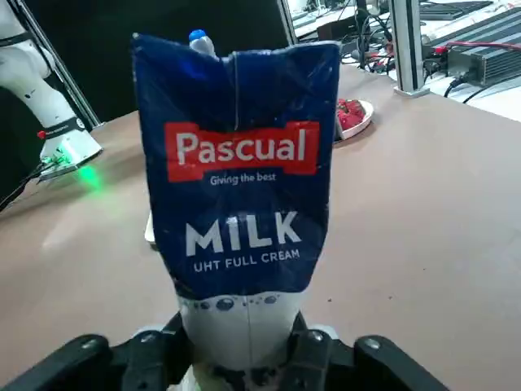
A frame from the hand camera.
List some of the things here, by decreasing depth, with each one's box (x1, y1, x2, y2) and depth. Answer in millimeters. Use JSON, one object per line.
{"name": "white bowl", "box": [342, 100, 374, 139], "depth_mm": 627}
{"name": "red strawberry", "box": [337, 99, 365, 130], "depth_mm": 606}
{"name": "black metal power supply", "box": [422, 8, 521, 86], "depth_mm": 576}
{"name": "white bowl", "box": [144, 212, 155, 245], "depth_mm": 512}

